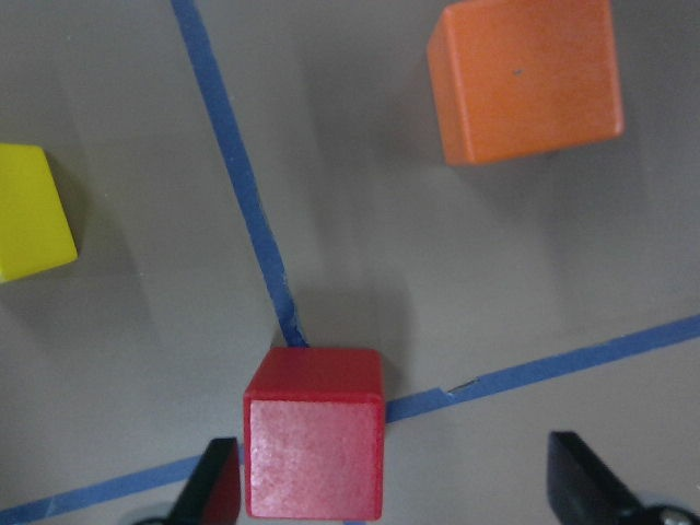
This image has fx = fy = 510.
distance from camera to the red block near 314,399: 0.176 m
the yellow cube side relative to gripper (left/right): left
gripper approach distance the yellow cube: 0.038 m
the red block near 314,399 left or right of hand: left
